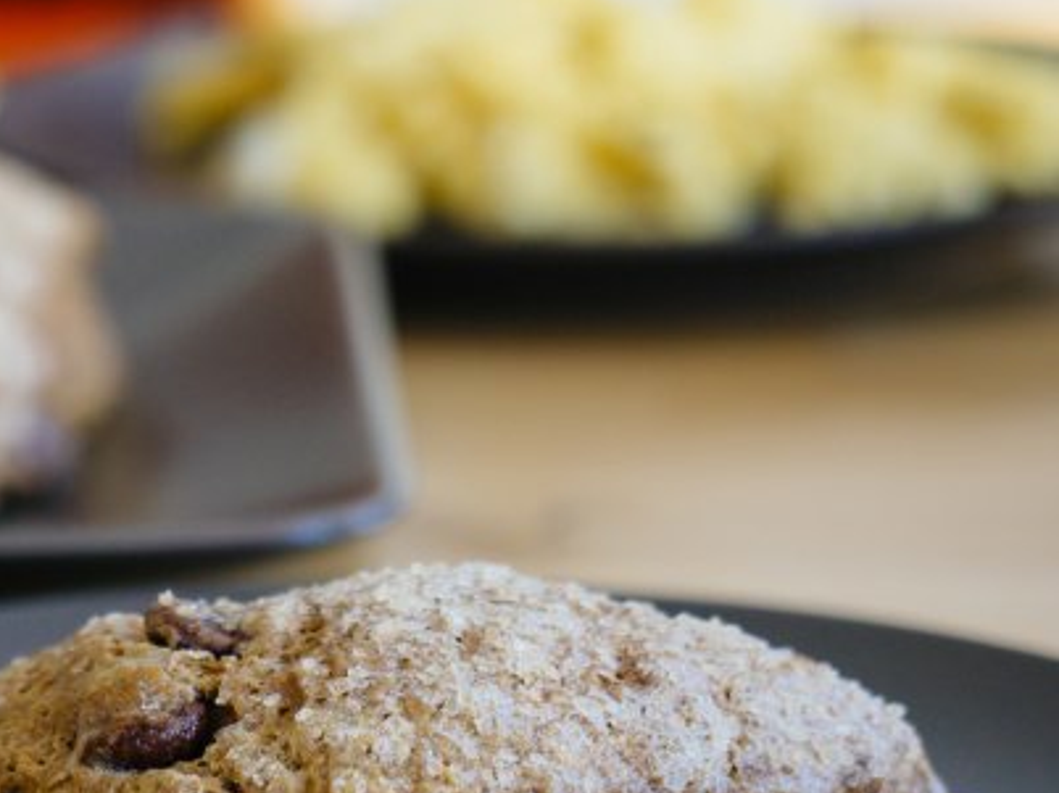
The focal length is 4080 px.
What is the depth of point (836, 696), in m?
0.398
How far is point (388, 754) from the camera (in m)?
0.373
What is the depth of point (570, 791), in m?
0.376
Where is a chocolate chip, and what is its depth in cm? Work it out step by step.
Position in the image: (159, 736)
Edges: (85, 762), (230, 715)
Size in the image = √((230 − 85)² + (762 − 715)²) = 152 px
Real size ≈ 1.4 cm
Distance = focal length × real size ÷ size in the image = 4080 × 1.4 ÷ 152 = 37.6 cm
